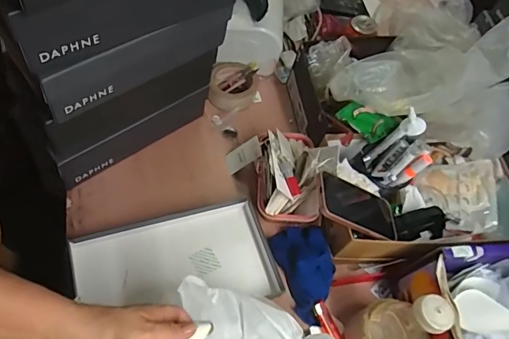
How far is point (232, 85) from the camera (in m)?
0.835
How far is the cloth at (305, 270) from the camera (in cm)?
65.0
